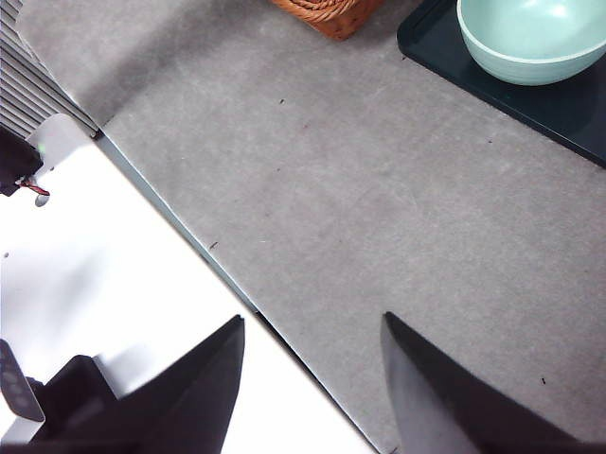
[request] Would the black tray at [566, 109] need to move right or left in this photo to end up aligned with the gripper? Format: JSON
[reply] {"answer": "left"}
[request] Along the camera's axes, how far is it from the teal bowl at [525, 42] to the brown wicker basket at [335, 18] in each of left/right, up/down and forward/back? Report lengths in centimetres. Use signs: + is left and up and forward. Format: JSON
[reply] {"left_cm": 16.1, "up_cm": 2.9, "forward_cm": 1.8}
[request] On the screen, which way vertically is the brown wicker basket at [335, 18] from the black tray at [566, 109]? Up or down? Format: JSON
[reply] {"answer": "up"}
